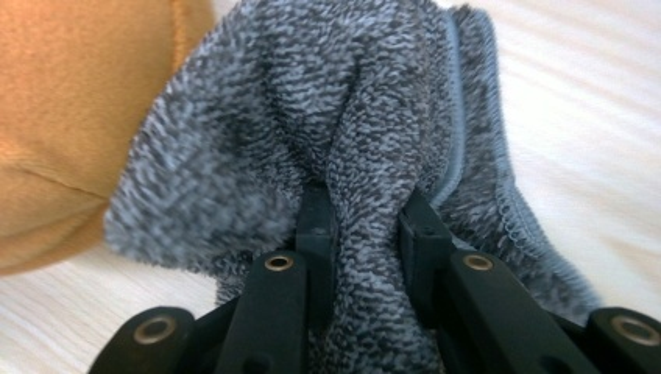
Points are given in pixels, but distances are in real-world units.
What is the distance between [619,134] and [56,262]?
207mm

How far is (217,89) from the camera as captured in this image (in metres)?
0.077

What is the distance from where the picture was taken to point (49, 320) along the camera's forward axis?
0.380 feet

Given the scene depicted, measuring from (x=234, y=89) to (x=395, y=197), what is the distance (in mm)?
46

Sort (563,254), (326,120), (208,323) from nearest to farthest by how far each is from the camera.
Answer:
(208,323) < (326,120) < (563,254)

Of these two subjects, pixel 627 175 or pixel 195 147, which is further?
pixel 627 175

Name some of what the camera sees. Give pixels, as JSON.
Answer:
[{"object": "orange plush", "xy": [70, 117]}]

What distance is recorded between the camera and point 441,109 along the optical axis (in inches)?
3.81

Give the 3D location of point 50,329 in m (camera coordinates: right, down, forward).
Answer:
(-0.095, 0.049, 0.115)

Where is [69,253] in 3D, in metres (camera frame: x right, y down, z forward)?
(-0.091, 0.023, 0.117)

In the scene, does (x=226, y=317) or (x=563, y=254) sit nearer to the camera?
(x=226, y=317)

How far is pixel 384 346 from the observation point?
70 mm

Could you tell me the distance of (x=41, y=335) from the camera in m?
0.115

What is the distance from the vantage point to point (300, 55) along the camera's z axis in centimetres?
8.1

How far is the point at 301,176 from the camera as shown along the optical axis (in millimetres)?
94

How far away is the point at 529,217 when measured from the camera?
0.094 meters

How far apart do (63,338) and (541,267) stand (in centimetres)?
15.2

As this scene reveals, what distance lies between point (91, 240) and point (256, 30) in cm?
9.6
